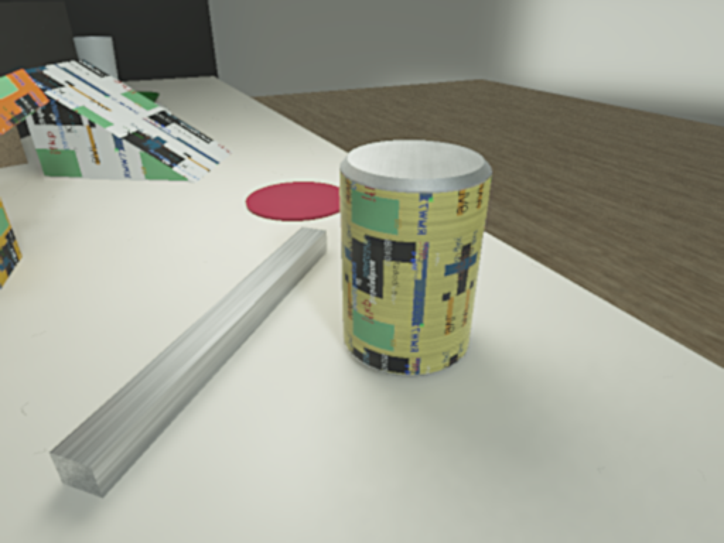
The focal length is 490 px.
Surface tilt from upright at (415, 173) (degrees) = 89
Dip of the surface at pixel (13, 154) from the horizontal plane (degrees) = 90
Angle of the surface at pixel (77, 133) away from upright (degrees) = 0
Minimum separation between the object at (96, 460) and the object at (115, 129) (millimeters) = 211
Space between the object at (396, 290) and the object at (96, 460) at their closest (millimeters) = 52
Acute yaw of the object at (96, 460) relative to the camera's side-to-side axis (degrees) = 71
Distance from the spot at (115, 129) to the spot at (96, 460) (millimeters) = 442
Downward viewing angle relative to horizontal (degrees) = 29
